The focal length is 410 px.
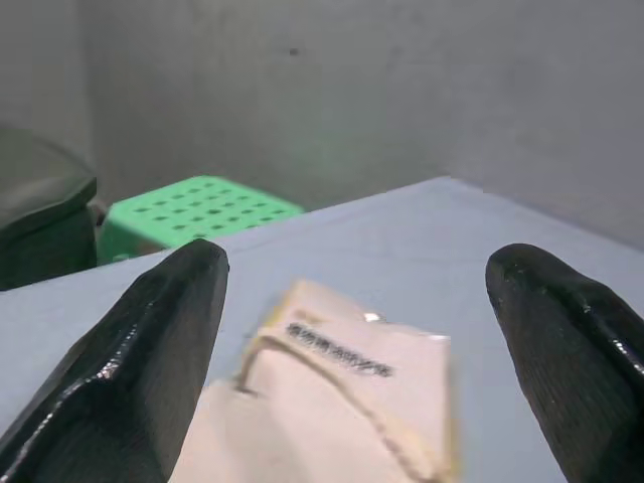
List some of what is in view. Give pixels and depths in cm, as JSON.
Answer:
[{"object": "flattened paper packet", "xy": [342, 403], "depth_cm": 19.9}]

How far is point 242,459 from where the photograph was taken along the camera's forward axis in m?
0.164

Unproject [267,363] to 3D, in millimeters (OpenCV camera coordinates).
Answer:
(-27, 67, 209)

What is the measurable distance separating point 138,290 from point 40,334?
175mm

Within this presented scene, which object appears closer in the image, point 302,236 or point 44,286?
point 44,286

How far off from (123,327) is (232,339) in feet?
0.553

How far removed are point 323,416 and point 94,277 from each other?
0.542 ft

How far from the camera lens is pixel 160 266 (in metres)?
0.081

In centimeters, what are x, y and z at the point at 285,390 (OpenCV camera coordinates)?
(-1.7, 7.6, 19.8)

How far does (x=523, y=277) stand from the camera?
3.35 inches

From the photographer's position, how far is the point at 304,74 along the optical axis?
0.805 meters

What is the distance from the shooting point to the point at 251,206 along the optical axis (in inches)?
29.55

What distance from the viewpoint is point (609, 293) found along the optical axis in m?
0.071

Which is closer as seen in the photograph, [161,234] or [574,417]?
[574,417]

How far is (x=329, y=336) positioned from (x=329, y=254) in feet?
0.383

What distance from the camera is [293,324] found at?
0.756ft

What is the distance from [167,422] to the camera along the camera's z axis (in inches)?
2.70

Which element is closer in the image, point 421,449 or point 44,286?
point 421,449
